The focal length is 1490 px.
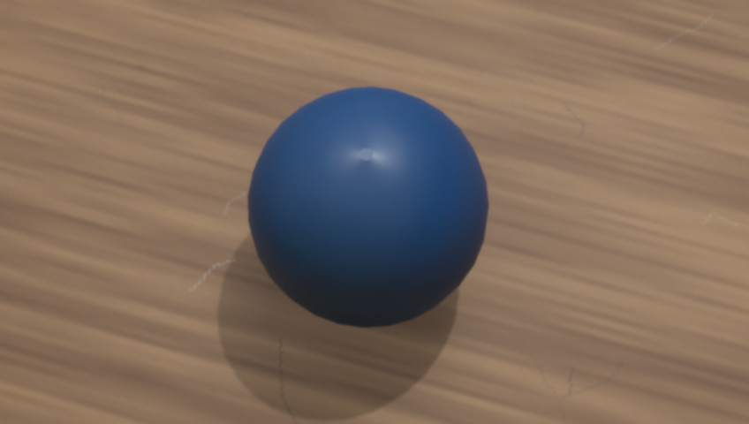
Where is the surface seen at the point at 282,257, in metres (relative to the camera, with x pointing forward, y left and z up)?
(0.335, 0.021, -0.010)

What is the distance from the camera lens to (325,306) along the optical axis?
33.8 cm

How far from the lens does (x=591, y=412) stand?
361 millimetres

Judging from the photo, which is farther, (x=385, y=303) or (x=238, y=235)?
(x=238, y=235)

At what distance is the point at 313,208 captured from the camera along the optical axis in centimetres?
32.6

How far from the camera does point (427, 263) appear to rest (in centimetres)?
33.0

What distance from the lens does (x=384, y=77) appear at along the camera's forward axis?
1.307 feet

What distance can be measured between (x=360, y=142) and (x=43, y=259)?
0.099 m

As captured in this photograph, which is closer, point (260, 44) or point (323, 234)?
point (323, 234)

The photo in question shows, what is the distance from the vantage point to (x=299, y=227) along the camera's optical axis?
1.077 ft

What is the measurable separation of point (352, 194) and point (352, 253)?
0.042 ft

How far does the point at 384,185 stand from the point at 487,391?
0.223ft

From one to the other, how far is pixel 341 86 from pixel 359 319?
0.081m

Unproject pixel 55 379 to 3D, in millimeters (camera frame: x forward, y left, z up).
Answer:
(365, 78, -41)

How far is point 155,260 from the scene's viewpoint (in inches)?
14.87

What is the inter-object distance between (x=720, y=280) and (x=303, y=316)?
105 millimetres

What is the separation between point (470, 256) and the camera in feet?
1.119

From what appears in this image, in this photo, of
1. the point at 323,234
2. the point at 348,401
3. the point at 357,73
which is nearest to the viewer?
the point at 323,234

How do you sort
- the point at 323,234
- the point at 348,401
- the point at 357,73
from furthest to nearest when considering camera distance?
the point at 357,73, the point at 348,401, the point at 323,234

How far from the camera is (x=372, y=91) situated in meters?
0.342

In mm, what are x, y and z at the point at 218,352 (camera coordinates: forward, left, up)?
(368, 38, -35)

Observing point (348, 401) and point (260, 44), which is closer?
point (348, 401)
